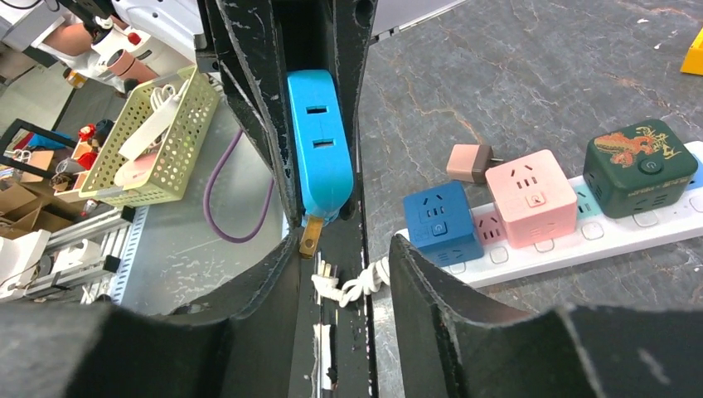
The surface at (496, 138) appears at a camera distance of 44.6 cm.
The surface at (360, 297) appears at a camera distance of 42.8 cm.
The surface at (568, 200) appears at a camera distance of 28.9 cm.
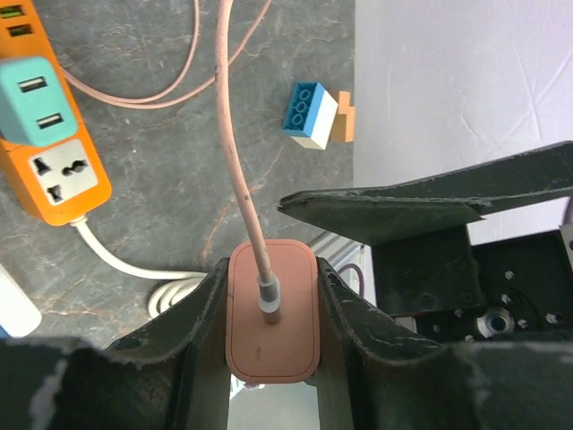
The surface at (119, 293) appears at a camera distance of 32.7 cm.
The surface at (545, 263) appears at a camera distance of 17.3 cm.
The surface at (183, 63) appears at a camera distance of 33.6 cm.
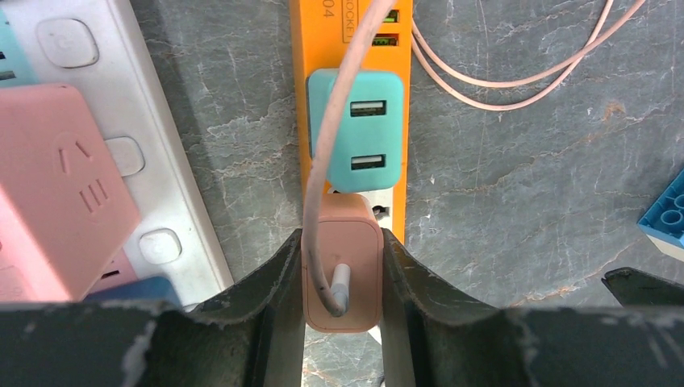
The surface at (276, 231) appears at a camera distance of 19.9 cm.
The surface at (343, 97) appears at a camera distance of 9.7 cm.
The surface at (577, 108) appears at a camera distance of 23.2 cm.
